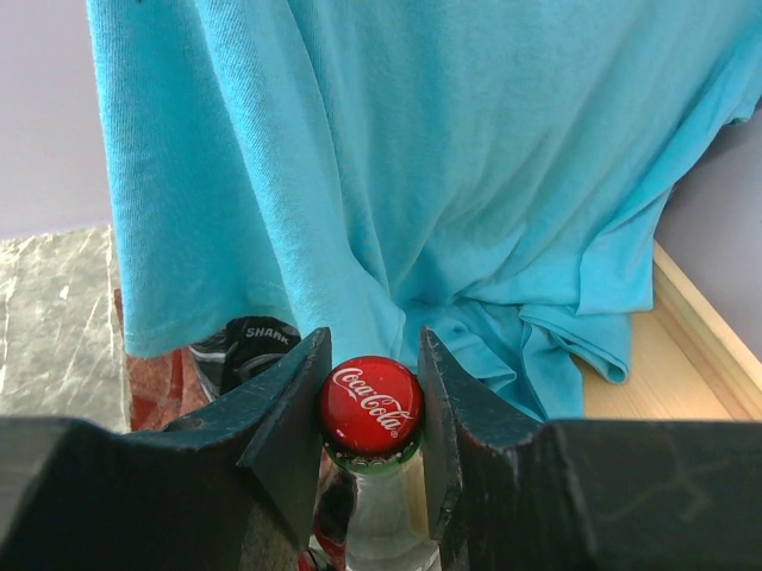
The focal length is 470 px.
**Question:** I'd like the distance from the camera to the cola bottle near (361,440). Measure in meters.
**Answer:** About 0.112 m.

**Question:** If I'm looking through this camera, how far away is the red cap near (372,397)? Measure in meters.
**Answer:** Maybe 0.118 m.

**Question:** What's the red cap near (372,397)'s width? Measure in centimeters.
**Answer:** It measures about 2.6 cm.

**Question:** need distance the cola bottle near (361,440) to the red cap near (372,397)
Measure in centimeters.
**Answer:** roughly 1.1 cm

